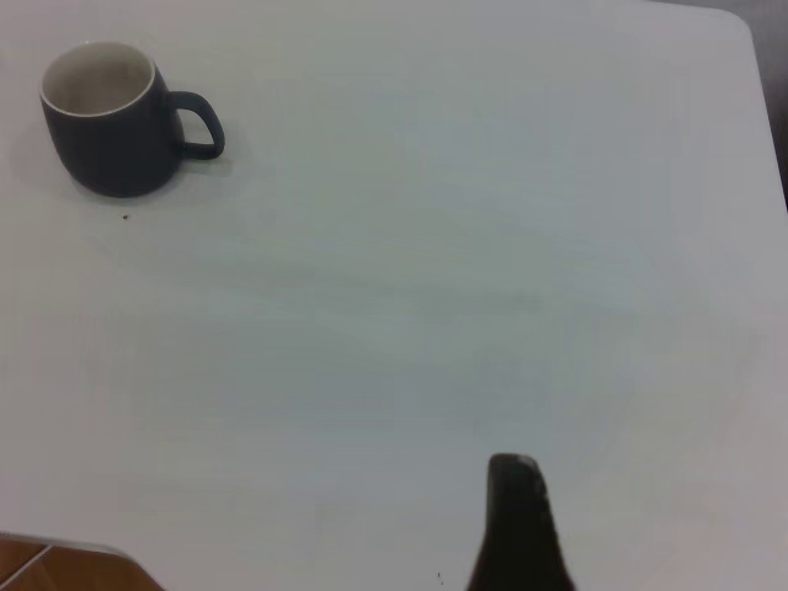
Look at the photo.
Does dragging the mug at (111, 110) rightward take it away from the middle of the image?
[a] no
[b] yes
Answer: a
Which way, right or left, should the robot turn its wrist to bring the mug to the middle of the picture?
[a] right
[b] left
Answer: b
